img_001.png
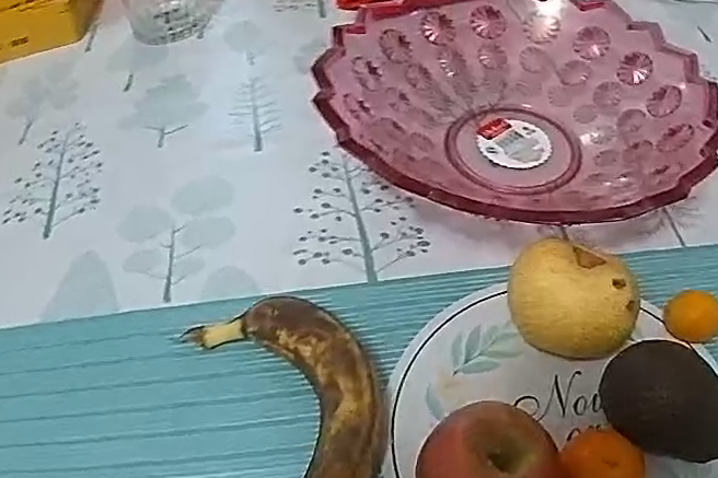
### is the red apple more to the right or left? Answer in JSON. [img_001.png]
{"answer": "right"}

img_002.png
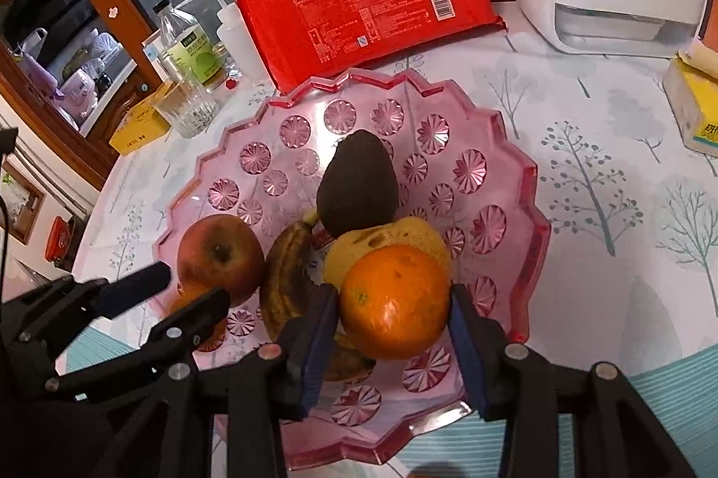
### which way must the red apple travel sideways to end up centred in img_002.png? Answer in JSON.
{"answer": "right"}

